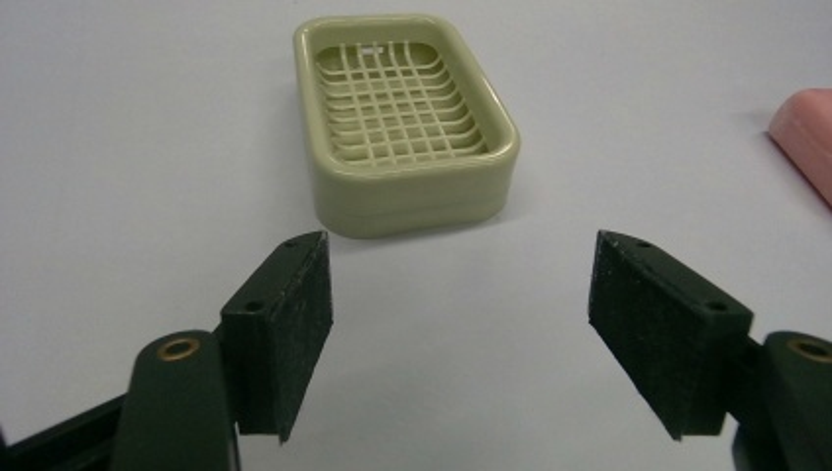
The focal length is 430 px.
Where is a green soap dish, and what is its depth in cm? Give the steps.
Pixel: (415, 138)
Opposite edges: (307, 133), (501, 107)
Apparent span = sqrt((501 - 307)^2 + (133 - 107)^2) = 196 px
Real span: about 8.3 cm
Distance = focal length * real span / apparent span = 430 * 8.3 / 196 = 18.2 cm
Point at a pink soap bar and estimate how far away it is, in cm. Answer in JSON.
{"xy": [801, 122], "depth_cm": 22.1}
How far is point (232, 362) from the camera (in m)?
0.07
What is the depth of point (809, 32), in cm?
32.7
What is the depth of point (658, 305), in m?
0.08
